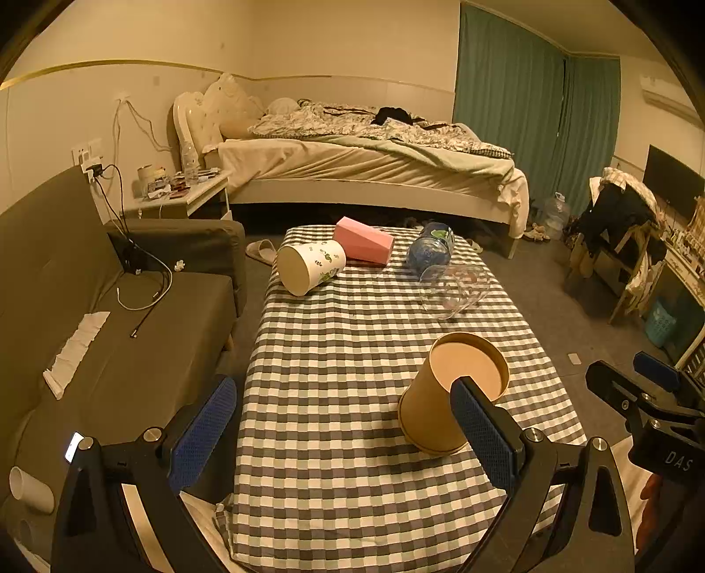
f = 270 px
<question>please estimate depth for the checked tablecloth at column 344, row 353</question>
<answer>30.5cm</answer>
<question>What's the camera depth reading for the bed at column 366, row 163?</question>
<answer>128.1cm</answer>
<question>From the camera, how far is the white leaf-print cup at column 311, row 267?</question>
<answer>34.1cm</answer>
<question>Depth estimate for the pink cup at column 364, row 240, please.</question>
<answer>42.5cm</answer>
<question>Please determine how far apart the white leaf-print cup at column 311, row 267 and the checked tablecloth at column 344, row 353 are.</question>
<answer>11.6cm</answer>
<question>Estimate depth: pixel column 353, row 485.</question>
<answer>19.1cm</answer>
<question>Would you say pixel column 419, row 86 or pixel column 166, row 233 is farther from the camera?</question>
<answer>Pixel column 419, row 86</answer>
